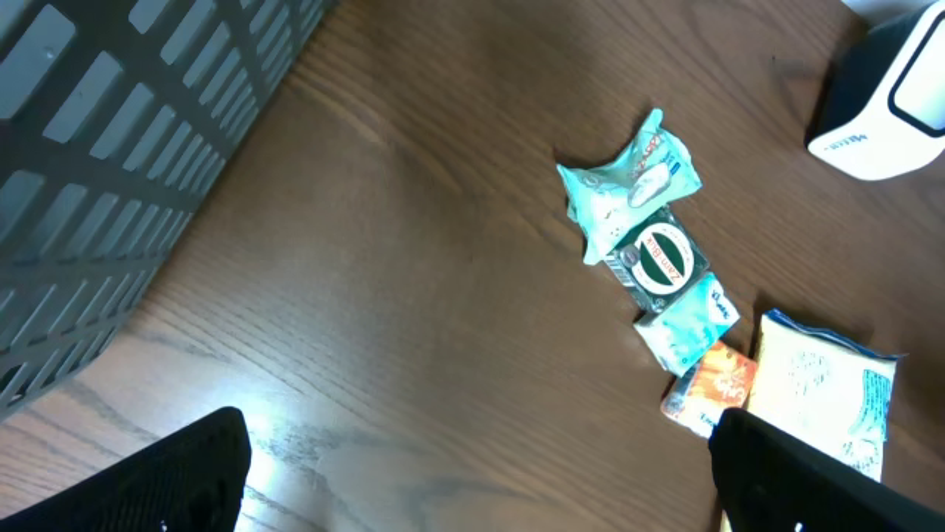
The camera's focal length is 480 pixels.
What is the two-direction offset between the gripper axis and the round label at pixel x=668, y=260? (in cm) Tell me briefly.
Go 15.1 centimetres right and 8.9 centimetres down.
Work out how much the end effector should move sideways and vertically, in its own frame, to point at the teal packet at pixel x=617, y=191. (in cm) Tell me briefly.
Go 10.5 centimetres right and 3.3 centimetres down.
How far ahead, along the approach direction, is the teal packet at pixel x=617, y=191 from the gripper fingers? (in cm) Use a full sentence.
The teal packet at pixel x=617, y=191 lies ahead of the gripper tips, along the gripper axis, by 27.3 centimetres.
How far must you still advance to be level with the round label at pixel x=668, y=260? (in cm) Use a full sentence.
The fingertips would come level with the round label at pixel x=668, y=260 after a forward move of 27.0 centimetres.
